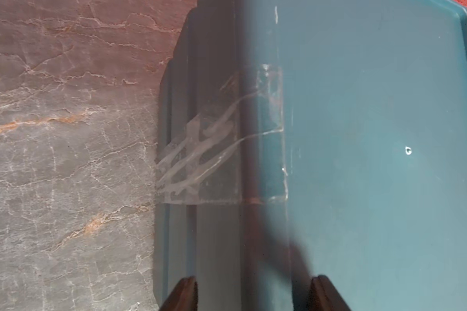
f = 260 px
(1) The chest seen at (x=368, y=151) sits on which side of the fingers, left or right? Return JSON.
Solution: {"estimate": "right"}
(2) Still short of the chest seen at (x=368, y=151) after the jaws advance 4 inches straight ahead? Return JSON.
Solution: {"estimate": false}
